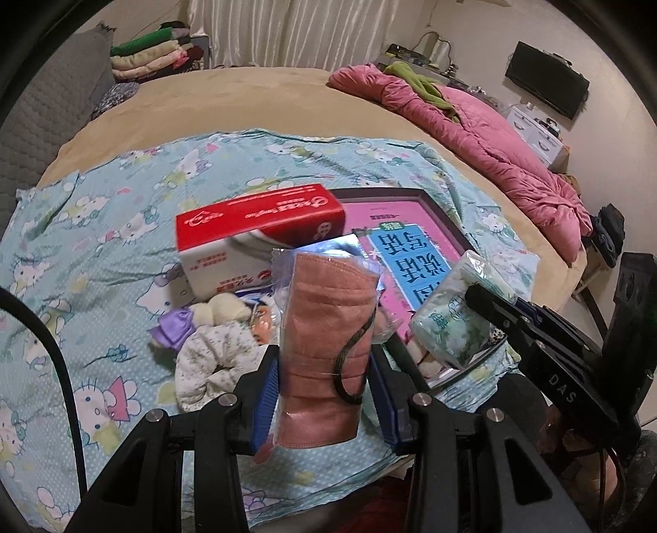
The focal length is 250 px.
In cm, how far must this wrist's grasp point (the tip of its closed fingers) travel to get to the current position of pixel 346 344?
3.3

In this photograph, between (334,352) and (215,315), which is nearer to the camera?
(334,352)

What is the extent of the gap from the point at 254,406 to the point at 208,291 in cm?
19.7

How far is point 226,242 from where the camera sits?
21.4cm

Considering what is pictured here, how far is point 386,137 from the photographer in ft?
2.088

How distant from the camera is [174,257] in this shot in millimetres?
283

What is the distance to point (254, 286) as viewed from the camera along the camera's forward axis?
0.273 m

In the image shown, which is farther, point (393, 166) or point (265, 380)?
point (393, 166)

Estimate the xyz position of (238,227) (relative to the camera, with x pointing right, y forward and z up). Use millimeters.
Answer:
(-83, 223, 56)

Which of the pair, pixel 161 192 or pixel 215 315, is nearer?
pixel 215 315

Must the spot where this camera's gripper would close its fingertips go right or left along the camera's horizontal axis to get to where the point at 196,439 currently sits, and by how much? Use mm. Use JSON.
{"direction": "left", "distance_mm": 37}

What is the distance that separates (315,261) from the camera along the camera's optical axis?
0.098 m

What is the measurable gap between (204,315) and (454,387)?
279 mm

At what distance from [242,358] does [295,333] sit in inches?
4.44

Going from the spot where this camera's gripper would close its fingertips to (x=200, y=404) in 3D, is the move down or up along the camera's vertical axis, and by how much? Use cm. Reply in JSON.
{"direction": "down", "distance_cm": 6.7}

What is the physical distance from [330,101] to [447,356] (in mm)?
958

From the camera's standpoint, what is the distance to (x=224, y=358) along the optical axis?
0.195m

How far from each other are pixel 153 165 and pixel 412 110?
36.00 inches

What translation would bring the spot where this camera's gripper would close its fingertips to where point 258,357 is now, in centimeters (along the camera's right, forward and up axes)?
(-5.4, 6.2, -2.2)

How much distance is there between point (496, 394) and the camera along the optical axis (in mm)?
262

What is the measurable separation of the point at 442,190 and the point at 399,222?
0.753 ft

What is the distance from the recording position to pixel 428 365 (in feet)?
0.791

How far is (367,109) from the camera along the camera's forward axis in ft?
2.575

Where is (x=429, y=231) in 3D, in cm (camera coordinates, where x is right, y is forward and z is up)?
(18.0, 40.5, 9.6)

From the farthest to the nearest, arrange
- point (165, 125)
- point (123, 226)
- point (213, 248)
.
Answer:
point (165, 125) → point (123, 226) → point (213, 248)

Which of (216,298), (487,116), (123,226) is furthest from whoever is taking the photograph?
(487,116)

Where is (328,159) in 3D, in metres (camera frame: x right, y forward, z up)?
(0.005, 0.467, 0.259)
